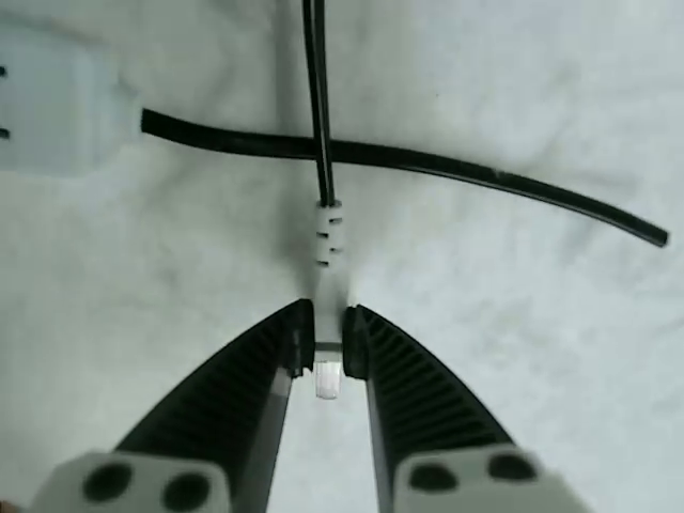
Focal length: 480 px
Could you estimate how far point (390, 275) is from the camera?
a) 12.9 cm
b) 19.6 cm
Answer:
a) 12.9 cm
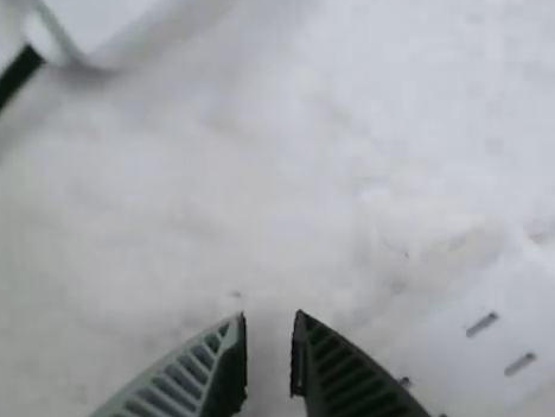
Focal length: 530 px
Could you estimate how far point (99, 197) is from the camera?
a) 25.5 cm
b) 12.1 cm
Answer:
b) 12.1 cm
